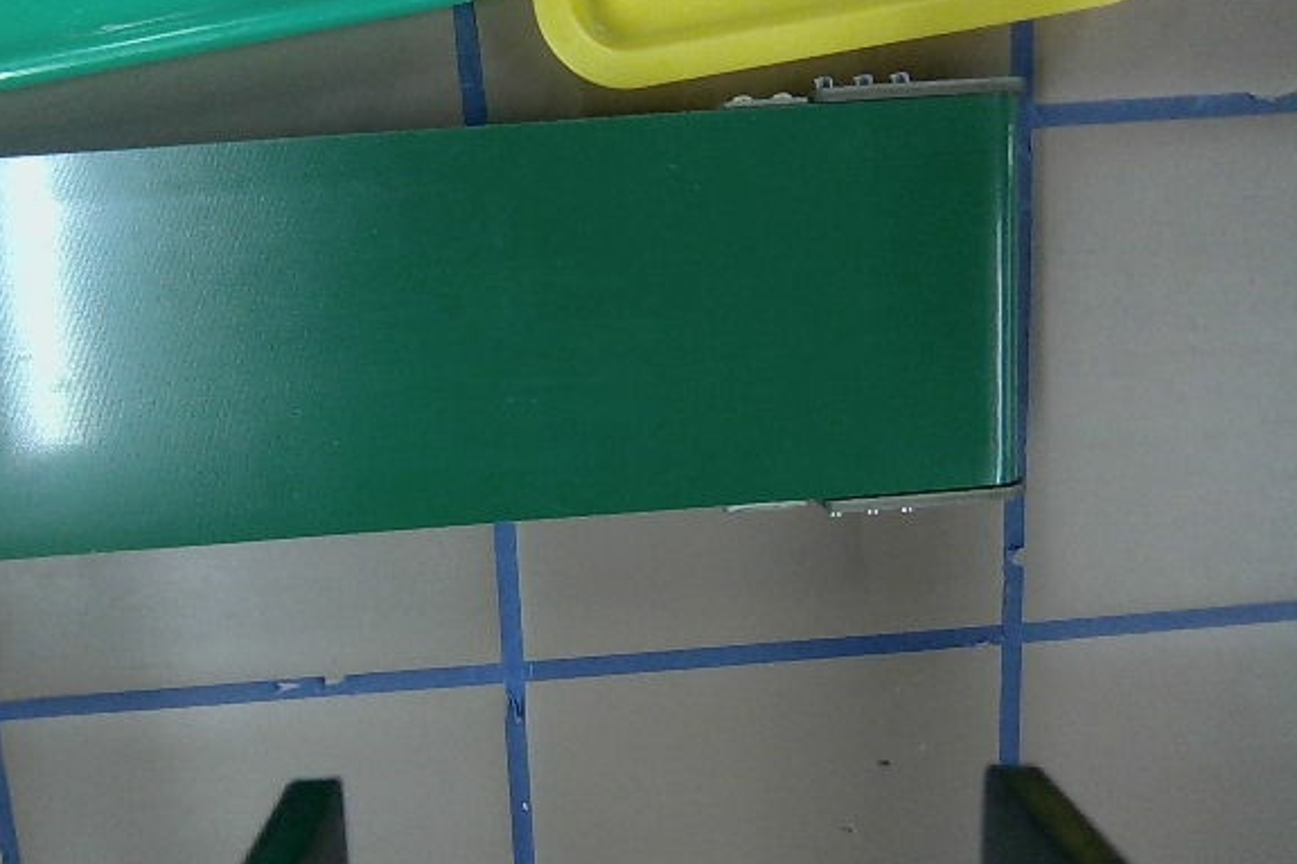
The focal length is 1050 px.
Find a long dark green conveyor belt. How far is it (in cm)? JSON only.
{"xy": [738, 305], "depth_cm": 39.6}
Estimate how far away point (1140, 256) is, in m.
0.470
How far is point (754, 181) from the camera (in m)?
0.389
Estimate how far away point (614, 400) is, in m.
0.400
